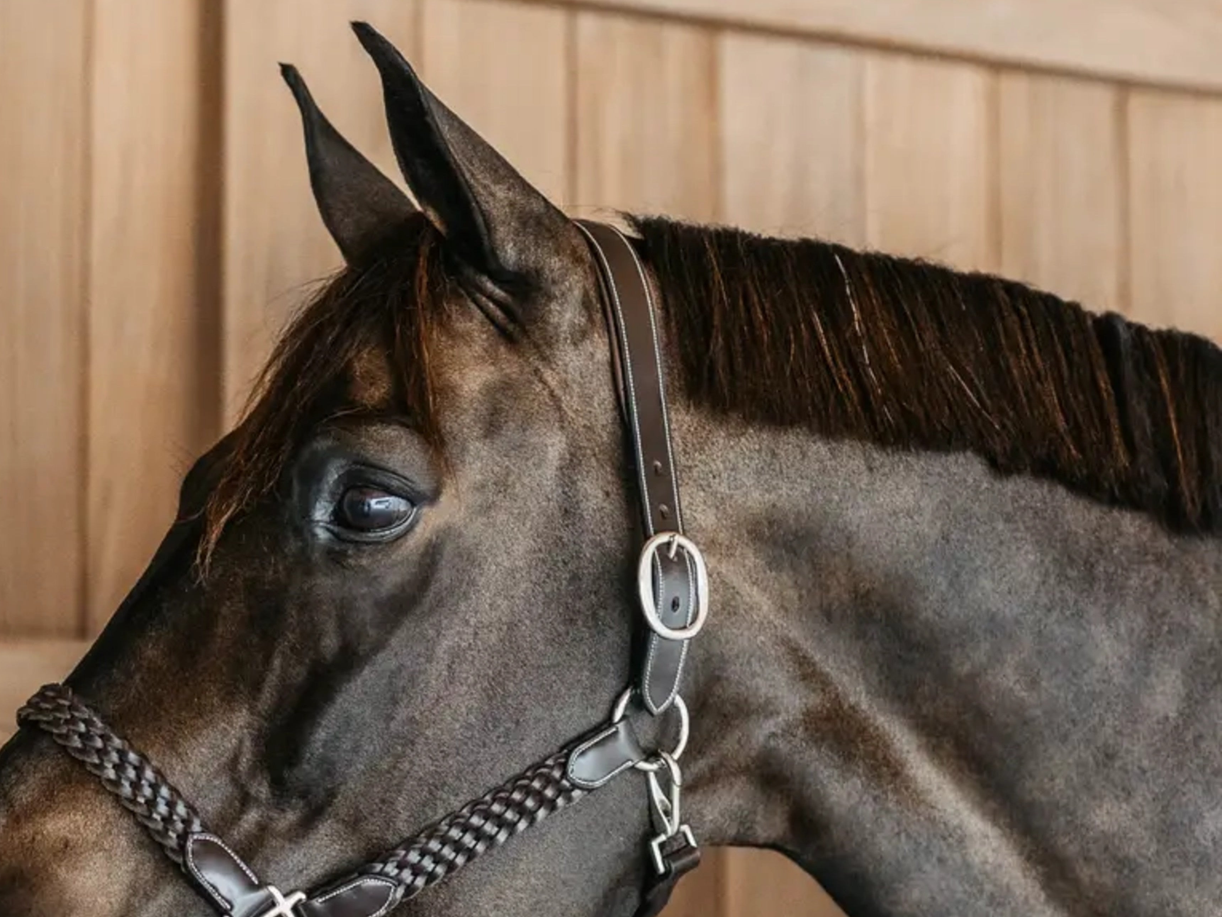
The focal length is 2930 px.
For the leather buckle strap at pixel (650, 469), the width is 0.02m.
